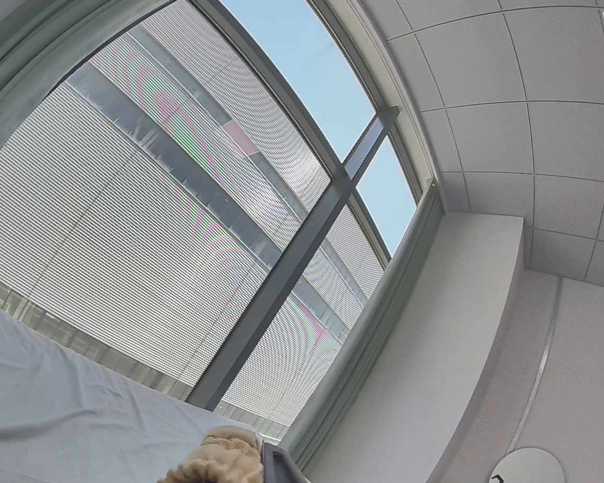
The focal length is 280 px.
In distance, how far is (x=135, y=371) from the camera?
3.334 ft

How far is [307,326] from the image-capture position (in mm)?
1695

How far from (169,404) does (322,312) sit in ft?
3.724

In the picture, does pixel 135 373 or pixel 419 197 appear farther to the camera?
pixel 419 197

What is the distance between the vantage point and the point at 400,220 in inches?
101.40

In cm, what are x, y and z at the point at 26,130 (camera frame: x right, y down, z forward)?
(-98.2, -49.1, 70.7)

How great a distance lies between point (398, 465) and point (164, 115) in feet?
7.881

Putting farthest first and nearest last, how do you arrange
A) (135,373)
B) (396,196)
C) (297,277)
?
(396,196)
(297,277)
(135,373)

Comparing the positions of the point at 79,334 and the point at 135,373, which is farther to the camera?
the point at 135,373

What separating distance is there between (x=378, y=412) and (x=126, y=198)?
2063mm

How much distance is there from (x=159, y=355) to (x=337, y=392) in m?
1.242

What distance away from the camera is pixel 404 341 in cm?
207.9

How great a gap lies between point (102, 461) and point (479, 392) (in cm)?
239.2

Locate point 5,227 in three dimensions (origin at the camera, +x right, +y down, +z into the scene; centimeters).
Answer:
(-104.4, -12.2, 65.2)

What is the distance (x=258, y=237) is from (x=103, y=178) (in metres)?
0.834

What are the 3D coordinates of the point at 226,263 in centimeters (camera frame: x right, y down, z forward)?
(-38.2, 10.7, 137.4)

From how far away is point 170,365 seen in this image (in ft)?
3.763

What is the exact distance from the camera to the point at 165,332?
1135 millimetres

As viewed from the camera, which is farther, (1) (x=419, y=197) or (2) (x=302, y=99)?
(1) (x=419, y=197)

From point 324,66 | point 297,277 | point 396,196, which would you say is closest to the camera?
point 297,277

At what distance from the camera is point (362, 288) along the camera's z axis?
6.965 ft

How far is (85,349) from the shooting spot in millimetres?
854

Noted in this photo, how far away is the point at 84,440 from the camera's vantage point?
359 mm
